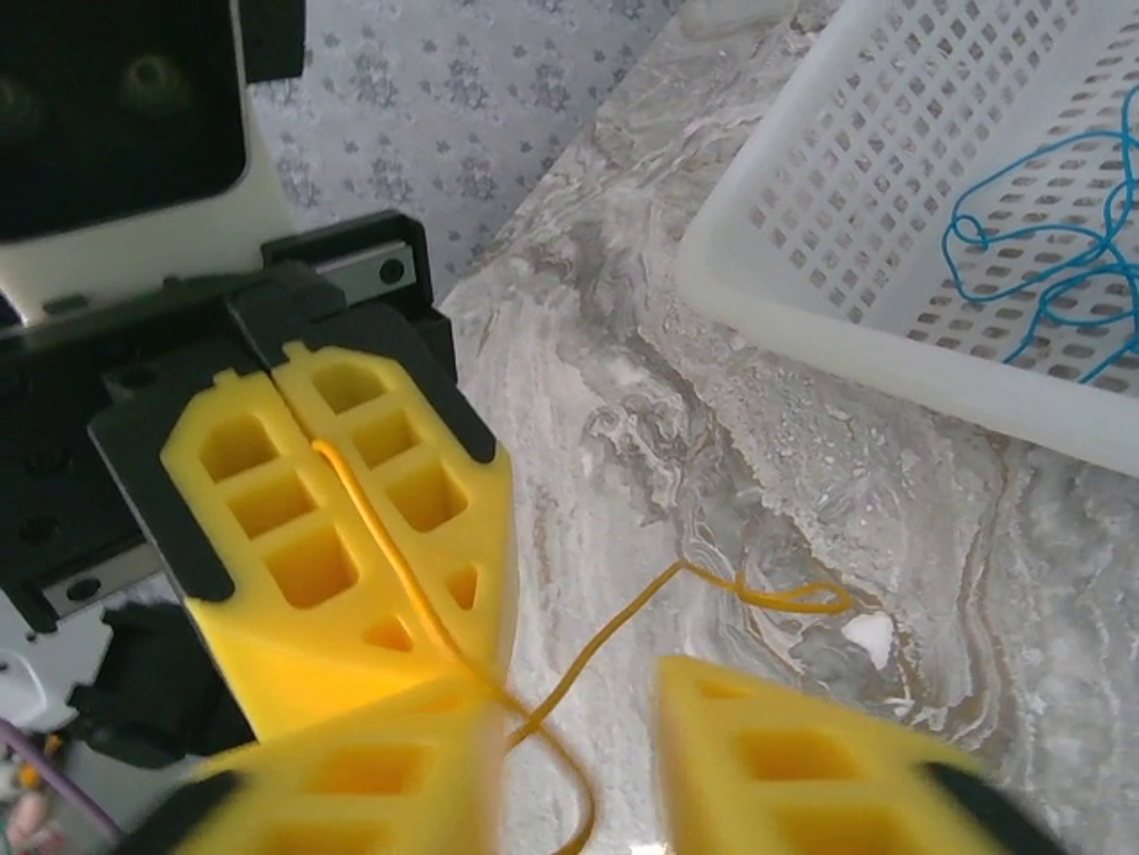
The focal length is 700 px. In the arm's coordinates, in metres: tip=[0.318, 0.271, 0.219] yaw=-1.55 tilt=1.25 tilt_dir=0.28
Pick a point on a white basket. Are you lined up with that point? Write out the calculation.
White basket: at (855, 348)
Where the gripper would land if it went straight down: below the image
Error right in the image ≈ 0.037 m
Error up in the image ≈ 0.118 m
Image right, in the arm's axes = (cos(yaw), sin(yaw)) = (cos(-1.55), sin(-1.55)) = (0.021, -1.000)
Image up, in the arm's axes = (-sin(yaw), cos(yaw)) = (1.000, 0.021)
Move = error right · image right + error up · image up = 0.037 · (0.021, -1.000) + 0.118 · (1.000, 0.021) = (0.119, -0.035) m
Goal = tip + move = (0.318, 0.271) + (0.119, -0.035) = (0.437, 0.236) m
Distance to move = √(0.119² + (-0.035)²) = 0.124 m
Lined up (within 0.02 m)? 0.124 ≥ 0.02, so no
